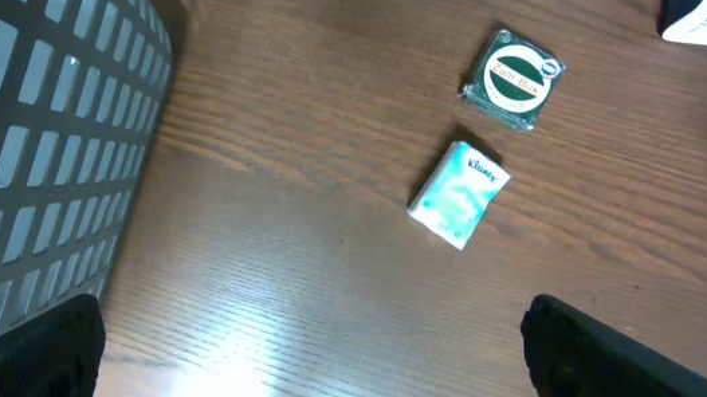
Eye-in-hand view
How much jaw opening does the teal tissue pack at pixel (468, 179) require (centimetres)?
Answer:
4.9
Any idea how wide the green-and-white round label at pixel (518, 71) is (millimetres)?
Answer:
56
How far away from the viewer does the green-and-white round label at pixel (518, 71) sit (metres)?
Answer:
0.357
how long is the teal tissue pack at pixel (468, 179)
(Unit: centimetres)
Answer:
7.4
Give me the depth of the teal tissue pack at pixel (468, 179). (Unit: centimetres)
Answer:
34.8
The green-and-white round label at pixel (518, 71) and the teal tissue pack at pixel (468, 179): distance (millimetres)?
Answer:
99
